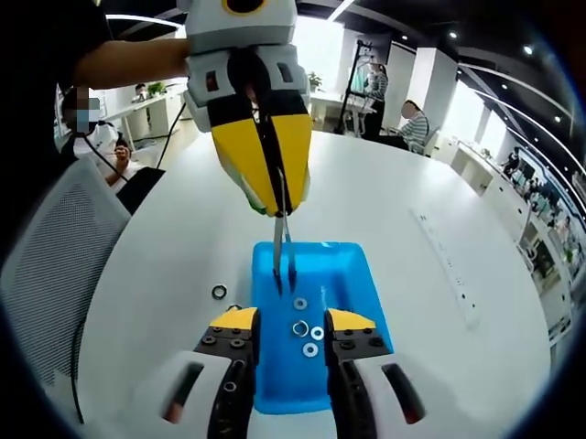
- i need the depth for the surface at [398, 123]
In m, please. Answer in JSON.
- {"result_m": 3.387}
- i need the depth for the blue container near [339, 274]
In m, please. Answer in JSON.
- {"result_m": 0.237}
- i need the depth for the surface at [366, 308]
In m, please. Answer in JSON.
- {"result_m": 0.179}
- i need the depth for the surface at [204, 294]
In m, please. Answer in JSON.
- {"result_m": 0.201}
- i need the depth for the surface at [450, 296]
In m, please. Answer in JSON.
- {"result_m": 0.225}
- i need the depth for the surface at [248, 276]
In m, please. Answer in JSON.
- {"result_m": 0.228}
